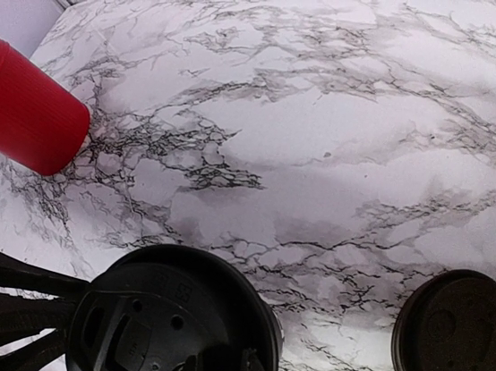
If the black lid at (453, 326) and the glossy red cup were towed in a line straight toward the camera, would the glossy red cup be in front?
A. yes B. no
B
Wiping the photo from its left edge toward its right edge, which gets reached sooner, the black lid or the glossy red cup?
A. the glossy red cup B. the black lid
A
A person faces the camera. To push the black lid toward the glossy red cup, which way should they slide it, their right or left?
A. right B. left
A
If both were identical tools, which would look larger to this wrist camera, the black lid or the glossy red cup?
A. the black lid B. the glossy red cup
A
